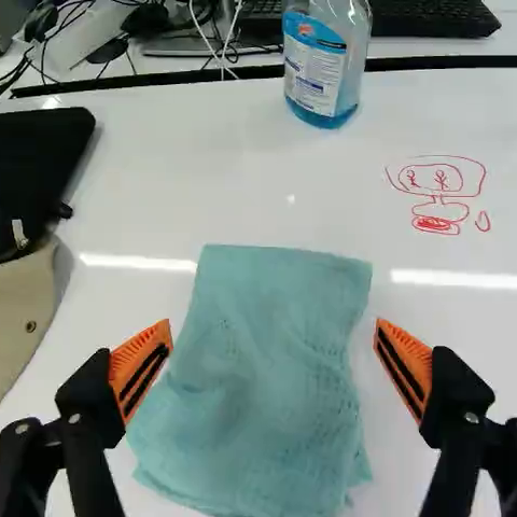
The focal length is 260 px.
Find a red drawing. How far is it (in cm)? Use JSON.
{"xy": [438, 191], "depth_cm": 30.6}
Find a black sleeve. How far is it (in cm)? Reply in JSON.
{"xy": [1, 183], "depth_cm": 31.6}
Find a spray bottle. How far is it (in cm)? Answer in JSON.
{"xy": [325, 64], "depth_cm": 29.5}
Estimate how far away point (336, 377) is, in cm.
21.2
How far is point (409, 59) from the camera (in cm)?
41.4
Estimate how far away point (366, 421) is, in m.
0.22
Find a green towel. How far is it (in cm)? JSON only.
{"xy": [260, 382], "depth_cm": 21.3}
